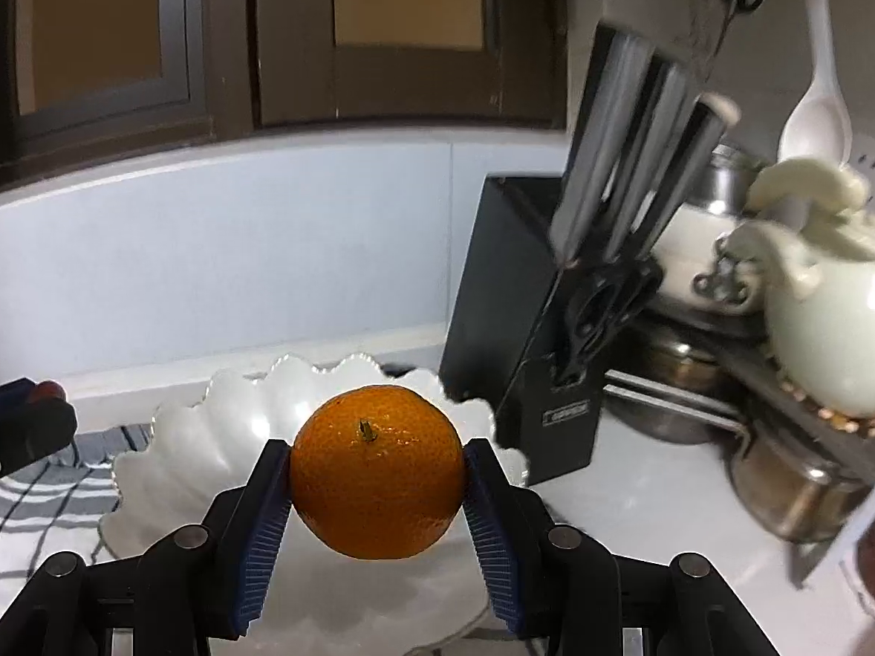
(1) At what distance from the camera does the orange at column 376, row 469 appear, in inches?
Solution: Roughly 3.9 in from the viewpoint.
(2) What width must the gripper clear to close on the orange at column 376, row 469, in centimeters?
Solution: I'd estimate 4.3 cm.
